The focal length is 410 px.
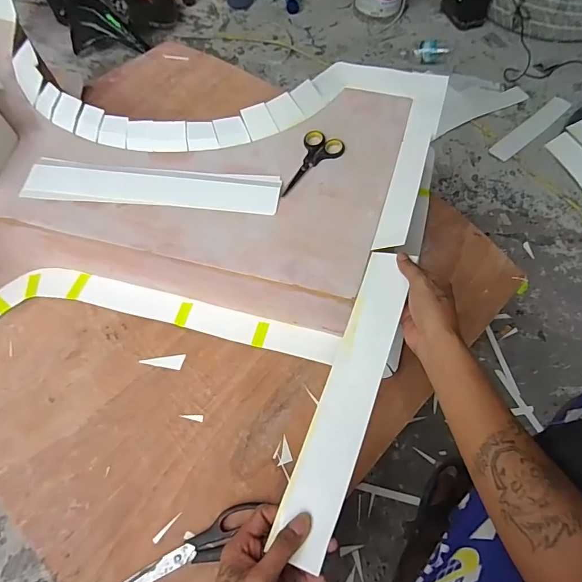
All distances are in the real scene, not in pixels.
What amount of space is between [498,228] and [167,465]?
91.8cm

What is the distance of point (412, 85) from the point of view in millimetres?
691

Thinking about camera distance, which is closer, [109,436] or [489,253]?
[109,436]

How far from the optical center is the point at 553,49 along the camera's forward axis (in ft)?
4.486

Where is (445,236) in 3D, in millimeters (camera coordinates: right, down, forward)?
(277, -96, 710)

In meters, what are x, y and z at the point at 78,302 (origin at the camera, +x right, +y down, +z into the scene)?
(-0.336, 0.020, 0.696)

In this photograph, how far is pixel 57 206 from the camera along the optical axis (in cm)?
62.3

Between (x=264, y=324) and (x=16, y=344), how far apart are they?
379mm

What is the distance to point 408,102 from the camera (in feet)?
2.199

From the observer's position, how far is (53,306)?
69.5cm

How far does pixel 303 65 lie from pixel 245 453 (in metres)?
1.248

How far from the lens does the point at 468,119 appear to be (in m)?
1.188

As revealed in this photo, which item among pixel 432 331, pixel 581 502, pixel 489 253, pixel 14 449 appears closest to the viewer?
pixel 581 502

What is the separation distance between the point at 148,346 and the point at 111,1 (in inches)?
49.15

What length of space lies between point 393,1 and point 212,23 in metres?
0.620

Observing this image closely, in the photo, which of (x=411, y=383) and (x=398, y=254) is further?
(x=411, y=383)

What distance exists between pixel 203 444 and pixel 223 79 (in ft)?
2.561

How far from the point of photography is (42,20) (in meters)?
1.527

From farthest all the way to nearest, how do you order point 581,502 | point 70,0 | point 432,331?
point 70,0, point 432,331, point 581,502

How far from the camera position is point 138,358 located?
0.640m

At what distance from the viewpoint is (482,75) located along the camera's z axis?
4.275 ft

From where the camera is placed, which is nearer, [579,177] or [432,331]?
[432,331]

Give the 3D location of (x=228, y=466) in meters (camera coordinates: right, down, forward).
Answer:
(-0.081, 0.237, 0.552)
